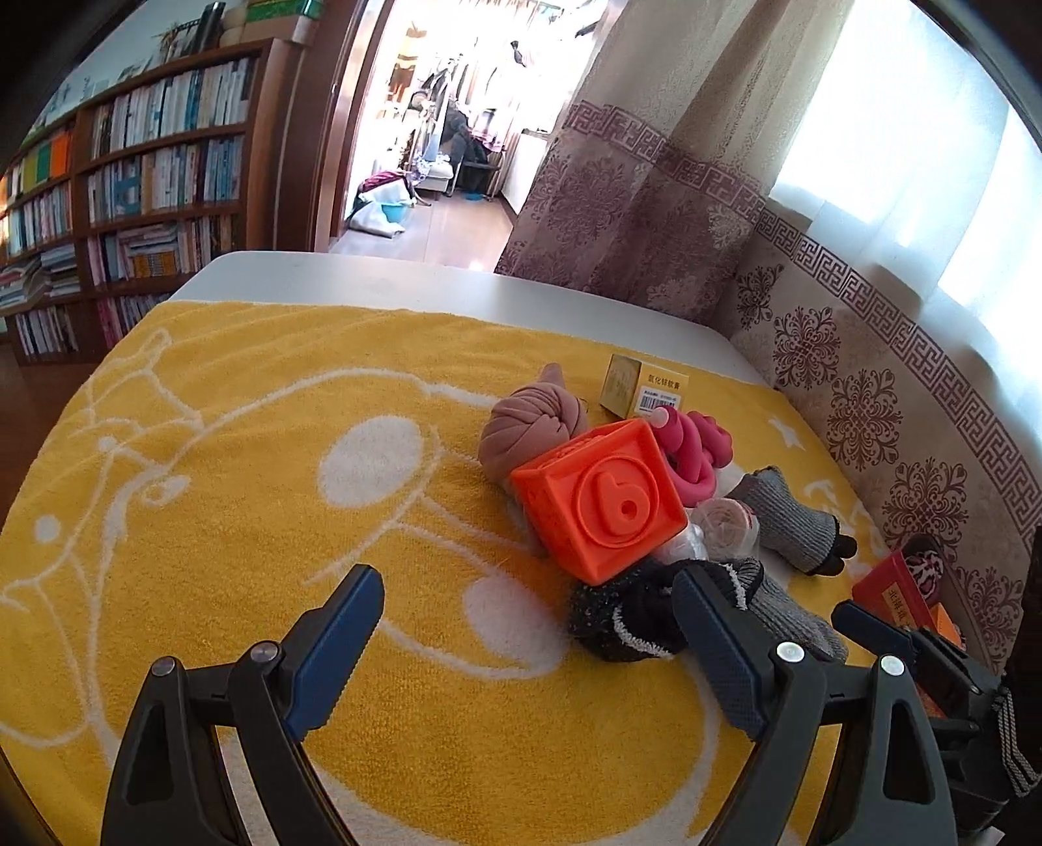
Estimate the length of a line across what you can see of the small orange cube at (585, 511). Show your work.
True span ≈ 6.2 cm
Edge pixels: (538, 536), (667, 470)
Span in pixels = sqrt((667 - 538)^2 + (536 - 470)^2) = 145 px
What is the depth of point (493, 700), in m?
0.144
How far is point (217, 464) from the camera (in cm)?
17.3
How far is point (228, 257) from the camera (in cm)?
35.0
